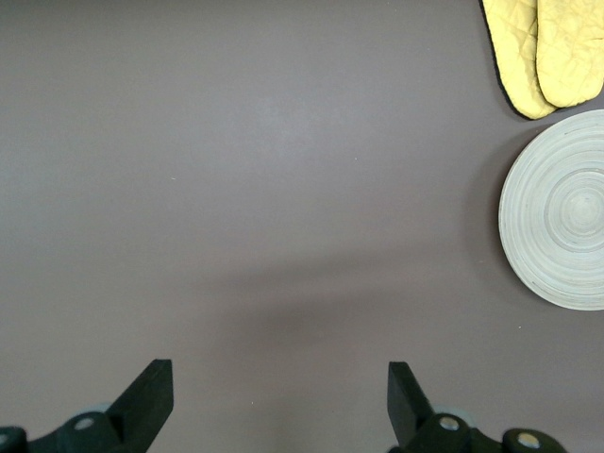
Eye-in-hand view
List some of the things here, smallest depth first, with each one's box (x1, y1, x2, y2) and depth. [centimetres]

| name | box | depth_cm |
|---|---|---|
| yellow oven mitt | [482, 0, 556, 119] | 52.4 |
| yellow oven mitt | [536, 0, 604, 107] | 52.9 |
| round white placemat | [499, 109, 604, 310] | 55.8 |

